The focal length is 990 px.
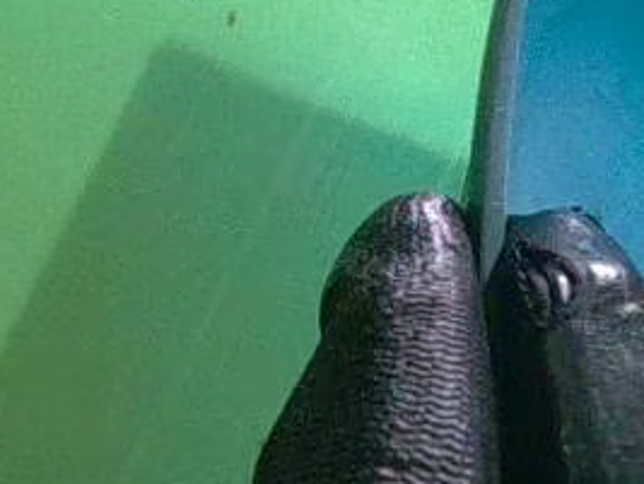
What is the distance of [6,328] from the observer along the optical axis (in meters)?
0.541

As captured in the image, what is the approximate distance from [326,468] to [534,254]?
2.7 centimetres

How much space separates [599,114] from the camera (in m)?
0.179

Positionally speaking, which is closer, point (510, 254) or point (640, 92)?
point (510, 254)

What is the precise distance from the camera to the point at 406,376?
0.219 ft

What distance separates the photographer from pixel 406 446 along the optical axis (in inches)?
2.47

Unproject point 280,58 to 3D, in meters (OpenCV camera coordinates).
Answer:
(-0.023, -0.105, 0.557)

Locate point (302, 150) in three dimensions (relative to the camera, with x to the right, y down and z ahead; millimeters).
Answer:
(-10, -53, 563)

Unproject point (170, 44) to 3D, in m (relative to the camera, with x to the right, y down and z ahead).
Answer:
(-0.084, -0.110, 0.546)

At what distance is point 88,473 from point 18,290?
4.21 inches

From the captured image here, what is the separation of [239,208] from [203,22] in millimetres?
106

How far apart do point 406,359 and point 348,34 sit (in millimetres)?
511

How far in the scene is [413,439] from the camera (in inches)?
2.48

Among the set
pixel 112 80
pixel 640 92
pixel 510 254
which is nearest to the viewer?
pixel 510 254

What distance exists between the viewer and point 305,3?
0.557m

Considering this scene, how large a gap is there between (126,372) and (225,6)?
0.689 feet

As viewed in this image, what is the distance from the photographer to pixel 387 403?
0.065 meters

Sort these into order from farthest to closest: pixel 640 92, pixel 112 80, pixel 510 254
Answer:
pixel 112 80, pixel 640 92, pixel 510 254

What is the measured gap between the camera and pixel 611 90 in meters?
0.183

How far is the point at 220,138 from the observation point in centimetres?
55.4

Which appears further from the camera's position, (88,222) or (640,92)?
(88,222)
